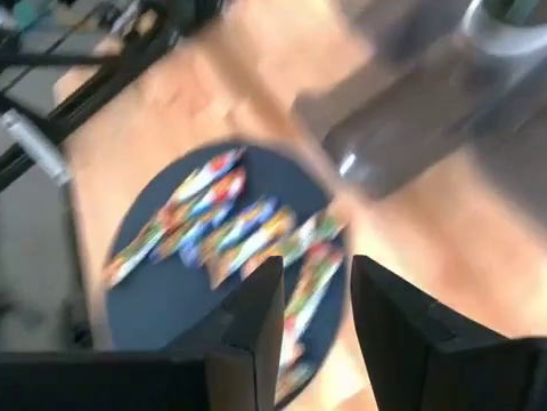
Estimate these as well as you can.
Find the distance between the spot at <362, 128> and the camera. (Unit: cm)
46.9 centimetres
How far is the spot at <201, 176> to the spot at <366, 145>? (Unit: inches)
9.2 inches
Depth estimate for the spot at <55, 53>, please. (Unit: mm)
638 millimetres
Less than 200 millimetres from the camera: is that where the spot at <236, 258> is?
nope
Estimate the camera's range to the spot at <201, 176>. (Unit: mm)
531 millimetres
